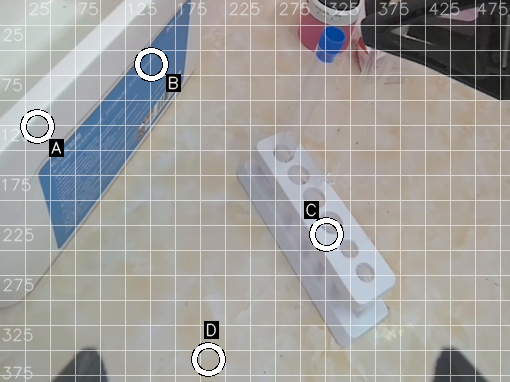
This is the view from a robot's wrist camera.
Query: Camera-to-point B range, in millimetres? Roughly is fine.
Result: 348 mm
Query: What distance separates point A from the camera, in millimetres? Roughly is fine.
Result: 222 mm
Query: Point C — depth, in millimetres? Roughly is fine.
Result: 350 mm
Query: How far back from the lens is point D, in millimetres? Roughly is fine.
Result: 347 mm
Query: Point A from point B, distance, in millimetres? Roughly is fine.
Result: 143 mm
